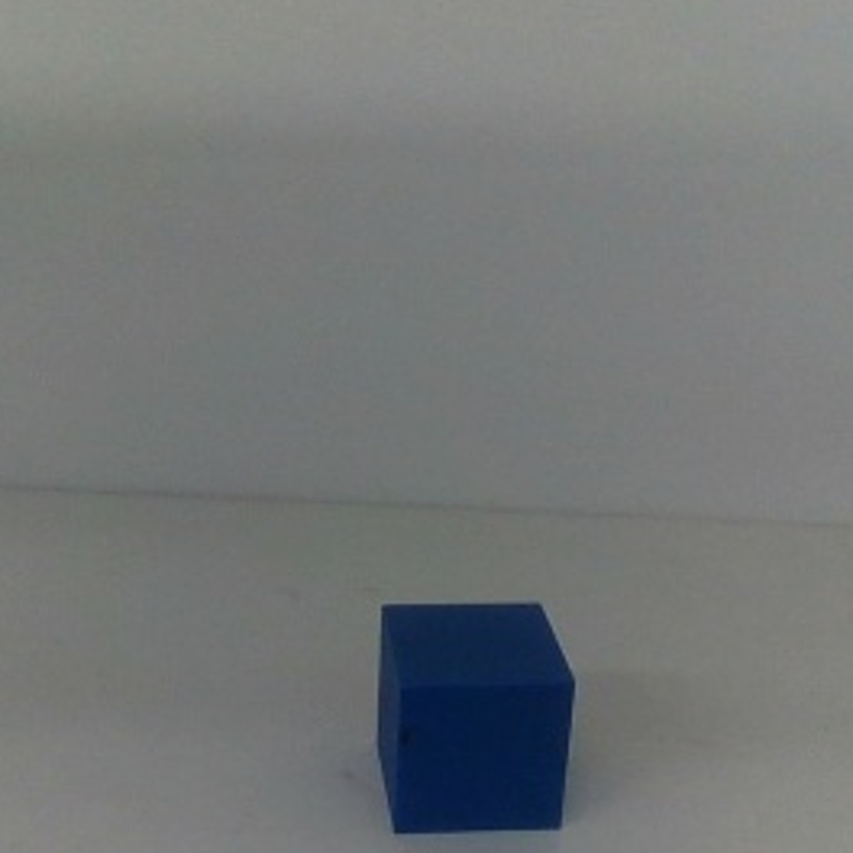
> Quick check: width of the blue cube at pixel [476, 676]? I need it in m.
About 0.055 meters across.
